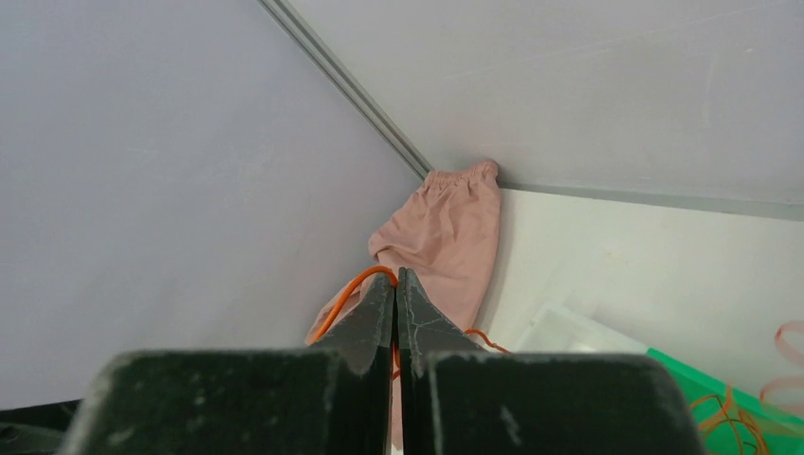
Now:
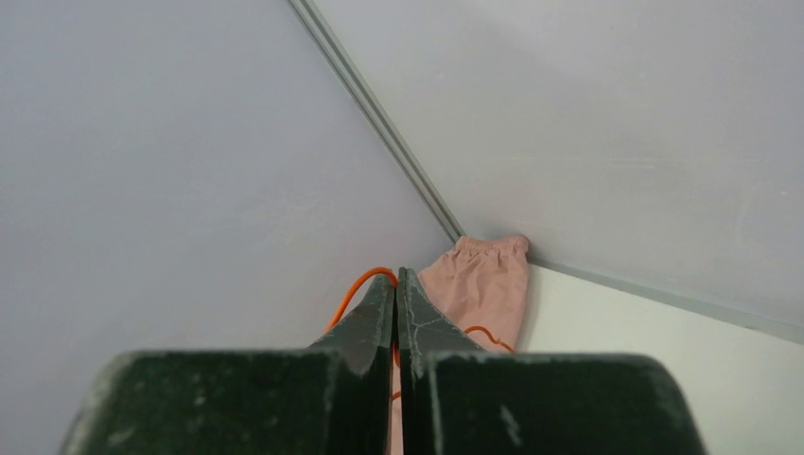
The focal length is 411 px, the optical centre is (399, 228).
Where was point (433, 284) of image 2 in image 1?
[406, 225]
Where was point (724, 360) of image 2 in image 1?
[705, 250]
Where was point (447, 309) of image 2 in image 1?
[422, 249]
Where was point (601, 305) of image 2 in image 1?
[577, 217]
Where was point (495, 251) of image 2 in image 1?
[464, 181]
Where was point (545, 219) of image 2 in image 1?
[510, 136]
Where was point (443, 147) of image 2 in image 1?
[393, 74]
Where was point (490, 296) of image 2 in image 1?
[464, 227]
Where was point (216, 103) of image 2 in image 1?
[131, 56]
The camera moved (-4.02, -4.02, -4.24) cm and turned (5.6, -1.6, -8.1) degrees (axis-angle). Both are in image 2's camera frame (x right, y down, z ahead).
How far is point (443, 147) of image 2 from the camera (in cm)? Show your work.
Same point in image 1: (393, 74)
Lens distortion: small
Without the rotation = (393, 74) rotated by (-5.6, 1.6, 8.1) degrees = (423, 120)
Parallax in y = 120 - 147 = -27 px
Pixels from centre = 120 - 228 = -108 px
Depth = (focal length * move down - pixels from centre * move ahead) / parallax = (411 * (-4.02) - (-108) * (-4.24)) / (-27) = (-1652.22 - 457.92) / (-27) = -2110.14 / (-27) = 78.2 cm
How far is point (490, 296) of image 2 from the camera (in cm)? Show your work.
Same point in image 1: (464, 227)
Lens distortion: small
Without the rotation = (464, 227) rotated by (-5.6, 1.6, 8.1) degrees = (473, 277)
Parallax in y = 277 - 296 = -19 px
Pixels from centre = 277 - 228 = 49 px
Depth = (focal length * move down - pixels from centre * move ahead) / parallax = (411 * (-4.02) - 49 * (-4.24)) / (-19) = (-1652.22 - (-207.76)) / (-19) = -1444.46 / (-19) = 76.0 cm
